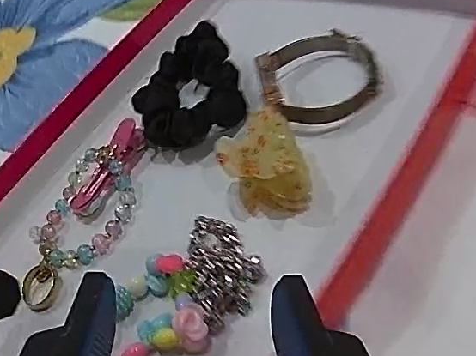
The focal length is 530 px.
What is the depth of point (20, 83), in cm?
38.9
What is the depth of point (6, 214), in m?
0.30
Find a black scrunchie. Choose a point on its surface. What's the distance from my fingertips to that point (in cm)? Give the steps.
Where the fingertips would meet: at (190, 298), depth ≈ 12.9 cm
Black scrunchie: at (201, 56), depth ≈ 28.4 cm
Forward = object depth − fingertip depth = 28.4 − 12.9 = 15.5 cm
Right of the fingertips ≈ 0.7 cm
Down from the fingertips ≈ -8.9 cm
Distance = √(forward² + right² + down²) = √(15.5² + 0.7² + (-8.9)²) = 17.9 cm
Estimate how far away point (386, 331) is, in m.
0.16
